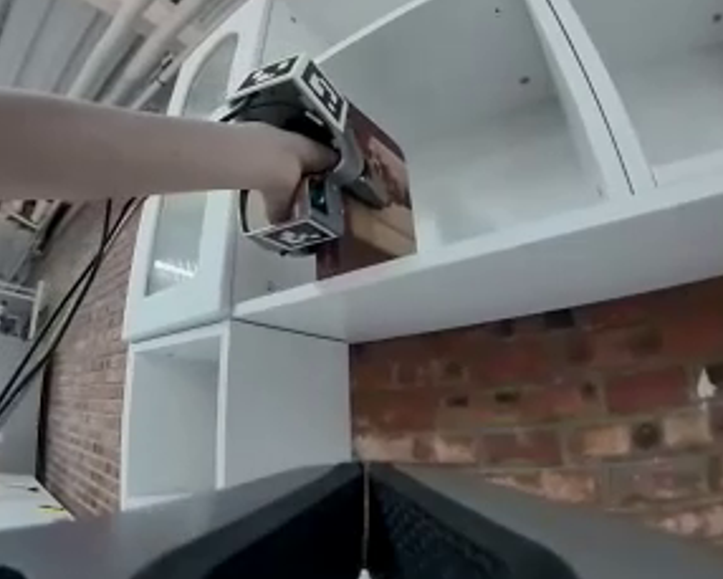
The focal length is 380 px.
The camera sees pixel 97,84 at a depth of 144 cm.
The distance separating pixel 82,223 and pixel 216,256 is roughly 252 cm.
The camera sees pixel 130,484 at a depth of 51 cm.
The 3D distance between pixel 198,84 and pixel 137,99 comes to 124 cm.
